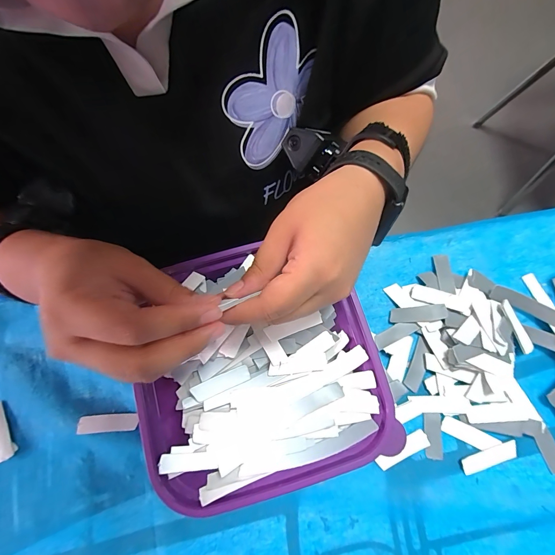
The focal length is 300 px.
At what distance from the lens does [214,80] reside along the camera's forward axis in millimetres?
217

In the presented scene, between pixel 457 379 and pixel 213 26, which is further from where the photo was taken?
pixel 457 379

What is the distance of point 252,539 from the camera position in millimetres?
236

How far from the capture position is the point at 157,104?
0.22 metres

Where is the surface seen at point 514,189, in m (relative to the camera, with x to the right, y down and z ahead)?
(0.902, -0.336, 1.146)

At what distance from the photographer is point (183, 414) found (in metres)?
0.23

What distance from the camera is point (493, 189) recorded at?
1228 millimetres

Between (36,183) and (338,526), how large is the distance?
0.35 meters

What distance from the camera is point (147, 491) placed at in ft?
0.79

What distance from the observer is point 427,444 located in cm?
25.1

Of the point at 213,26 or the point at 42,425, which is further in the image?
the point at 42,425

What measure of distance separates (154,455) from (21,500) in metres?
0.13

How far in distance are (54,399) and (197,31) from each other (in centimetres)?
30.5

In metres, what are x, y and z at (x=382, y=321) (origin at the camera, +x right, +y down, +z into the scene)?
(0.099, 0.041, 0.282)

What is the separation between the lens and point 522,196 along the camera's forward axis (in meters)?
1.10

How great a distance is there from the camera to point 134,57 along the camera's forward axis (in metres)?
0.19

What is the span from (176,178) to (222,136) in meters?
0.05

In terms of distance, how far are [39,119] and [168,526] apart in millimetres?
311

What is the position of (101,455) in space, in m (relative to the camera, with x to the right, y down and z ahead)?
(-0.144, 0.146, 0.247)

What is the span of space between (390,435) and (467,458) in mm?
88

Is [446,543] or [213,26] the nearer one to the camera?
[213,26]
